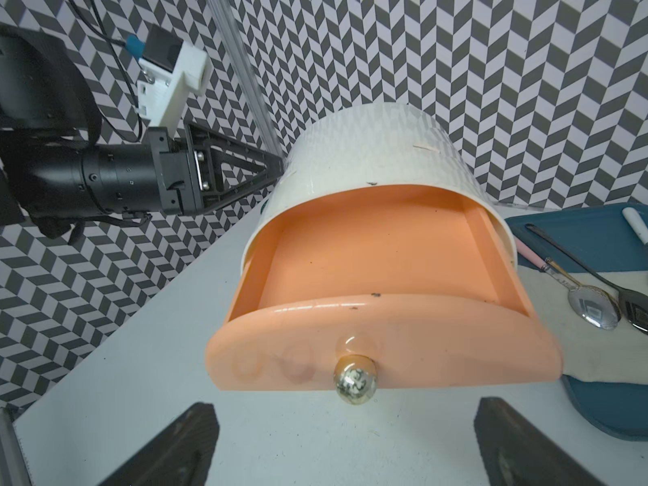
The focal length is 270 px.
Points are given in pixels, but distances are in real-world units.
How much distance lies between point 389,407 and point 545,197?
0.43 m

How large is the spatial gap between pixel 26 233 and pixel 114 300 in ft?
0.59

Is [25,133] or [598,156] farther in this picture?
[598,156]

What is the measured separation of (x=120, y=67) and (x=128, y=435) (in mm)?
569

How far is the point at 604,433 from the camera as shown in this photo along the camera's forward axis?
249mm

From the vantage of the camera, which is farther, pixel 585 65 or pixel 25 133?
pixel 585 65

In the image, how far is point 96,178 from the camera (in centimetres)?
22.5

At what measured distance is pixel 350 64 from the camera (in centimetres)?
52.3

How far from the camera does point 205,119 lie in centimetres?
66.6

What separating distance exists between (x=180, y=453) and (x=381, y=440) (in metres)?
0.28

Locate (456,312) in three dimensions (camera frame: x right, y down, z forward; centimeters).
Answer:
(5.3, 2.6, 10.8)

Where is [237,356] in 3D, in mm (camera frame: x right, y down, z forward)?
(-44, 54, 136)

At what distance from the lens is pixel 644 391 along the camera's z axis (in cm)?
26.1

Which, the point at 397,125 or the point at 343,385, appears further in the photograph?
the point at 397,125

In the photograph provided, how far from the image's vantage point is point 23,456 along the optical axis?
377 mm

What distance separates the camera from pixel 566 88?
0.38 metres

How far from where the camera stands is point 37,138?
0.22m
